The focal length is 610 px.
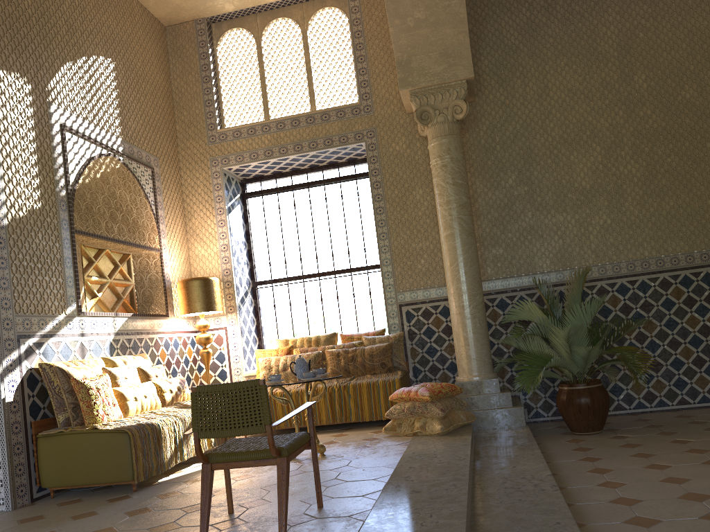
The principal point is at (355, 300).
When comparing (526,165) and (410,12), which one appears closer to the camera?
(410,12)

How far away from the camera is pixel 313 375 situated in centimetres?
761

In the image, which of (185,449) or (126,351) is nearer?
(185,449)

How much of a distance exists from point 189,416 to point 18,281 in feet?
8.81

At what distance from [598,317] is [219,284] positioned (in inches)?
258

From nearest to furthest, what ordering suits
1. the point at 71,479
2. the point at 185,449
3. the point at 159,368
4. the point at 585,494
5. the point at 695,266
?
the point at 585,494 < the point at 71,479 < the point at 185,449 < the point at 159,368 < the point at 695,266

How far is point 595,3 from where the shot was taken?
1053cm

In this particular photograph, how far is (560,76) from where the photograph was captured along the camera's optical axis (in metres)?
10.6

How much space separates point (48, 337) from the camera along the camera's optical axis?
25.2ft

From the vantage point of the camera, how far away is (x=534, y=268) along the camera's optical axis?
34.6 ft

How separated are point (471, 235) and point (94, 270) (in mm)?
5904

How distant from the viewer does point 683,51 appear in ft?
33.5

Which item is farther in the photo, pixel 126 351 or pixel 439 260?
pixel 439 260

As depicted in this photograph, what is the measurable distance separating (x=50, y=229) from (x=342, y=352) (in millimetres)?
4836

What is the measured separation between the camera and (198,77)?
11936mm

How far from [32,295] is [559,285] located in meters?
8.00

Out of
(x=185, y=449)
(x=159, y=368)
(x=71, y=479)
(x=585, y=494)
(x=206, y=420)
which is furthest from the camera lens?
(x=159, y=368)

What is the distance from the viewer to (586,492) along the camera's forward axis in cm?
611

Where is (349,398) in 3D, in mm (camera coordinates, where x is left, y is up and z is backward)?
(82, -1561, -9734)

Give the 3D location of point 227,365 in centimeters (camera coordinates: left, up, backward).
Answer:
(240, -123, -1159)

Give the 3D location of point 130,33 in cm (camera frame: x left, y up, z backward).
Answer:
(392, 466, -1071)

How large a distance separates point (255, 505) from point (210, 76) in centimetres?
898

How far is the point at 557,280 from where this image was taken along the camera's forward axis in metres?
10.5
